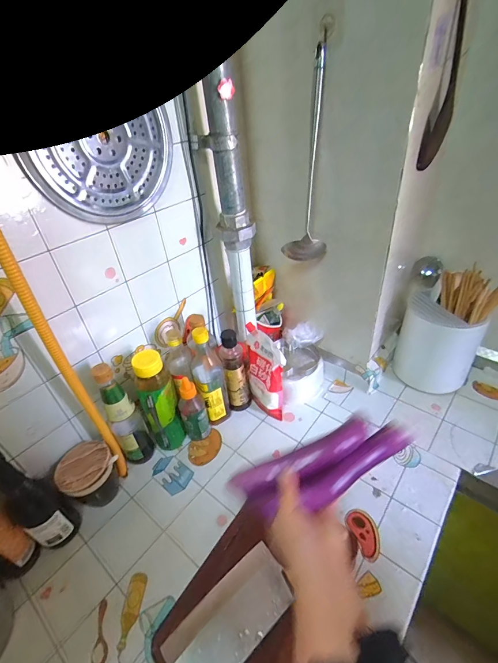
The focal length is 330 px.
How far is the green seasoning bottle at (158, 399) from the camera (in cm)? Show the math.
Opposite edges: (144, 348), (173, 450)
Physical size ≈ 21.9 cm
Apparent size = √((173 - 144)² + (450 - 348)²) = 106 px
Depth = focal length × physical size / apparent size = 330 × 21.9 / 106 = 68.2 cm
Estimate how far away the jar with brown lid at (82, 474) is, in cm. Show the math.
Opposite edges: (52, 477), (119, 478)
Physical size ≈ 12.9 cm
Apparent size = √((119 - 52)² + (478 - 477)²) = 67 px
Depth = focal length × physical size / apparent size = 330 × 12.9 / 67 = 63.5 cm
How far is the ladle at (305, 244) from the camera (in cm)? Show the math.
Opposite edges: (318, 42), (317, 260)
Physical size ≈ 41.2 cm
Apparent size = √((318 - 317)² + (260 - 42)²) = 218 px
Depth = focal length × physical size / apparent size = 330 × 41.2 / 218 = 62.4 cm
